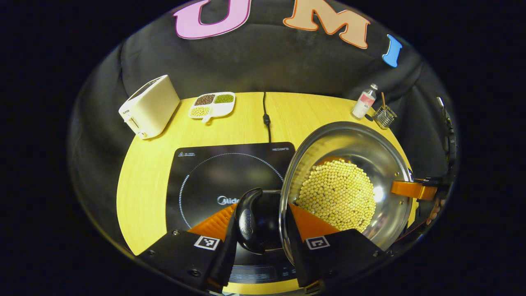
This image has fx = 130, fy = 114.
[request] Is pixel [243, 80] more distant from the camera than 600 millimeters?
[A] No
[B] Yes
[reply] [A] No
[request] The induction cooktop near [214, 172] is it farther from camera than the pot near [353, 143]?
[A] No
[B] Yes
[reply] [B] Yes
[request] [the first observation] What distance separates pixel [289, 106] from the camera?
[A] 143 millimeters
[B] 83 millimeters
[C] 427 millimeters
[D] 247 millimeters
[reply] [C] 427 millimeters
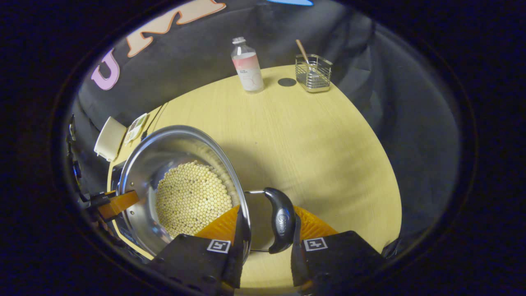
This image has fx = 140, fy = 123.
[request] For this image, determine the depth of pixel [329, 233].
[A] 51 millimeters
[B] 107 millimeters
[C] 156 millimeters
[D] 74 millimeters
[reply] [D] 74 millimeters
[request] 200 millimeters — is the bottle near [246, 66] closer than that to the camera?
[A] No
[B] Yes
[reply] [A] No
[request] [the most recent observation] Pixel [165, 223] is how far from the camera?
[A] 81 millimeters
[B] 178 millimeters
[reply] [B] 178 millimeters
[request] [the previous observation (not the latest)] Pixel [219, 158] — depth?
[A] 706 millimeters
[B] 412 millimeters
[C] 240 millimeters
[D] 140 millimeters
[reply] [C] 240 millimeters
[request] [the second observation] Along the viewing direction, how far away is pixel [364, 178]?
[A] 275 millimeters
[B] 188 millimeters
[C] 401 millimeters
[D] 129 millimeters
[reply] [B] 188 millimeters
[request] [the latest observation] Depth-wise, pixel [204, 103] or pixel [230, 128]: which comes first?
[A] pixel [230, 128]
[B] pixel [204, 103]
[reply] [A] pixel [230, 128]
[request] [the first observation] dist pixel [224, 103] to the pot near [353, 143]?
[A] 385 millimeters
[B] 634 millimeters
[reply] [A] 385 millimeters
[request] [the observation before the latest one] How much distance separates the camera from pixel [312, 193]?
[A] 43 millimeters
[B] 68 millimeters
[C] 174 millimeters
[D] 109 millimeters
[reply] [C] 174 millimeters
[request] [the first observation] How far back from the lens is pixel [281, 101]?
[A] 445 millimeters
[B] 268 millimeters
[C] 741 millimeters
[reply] [A] 445 millimeters
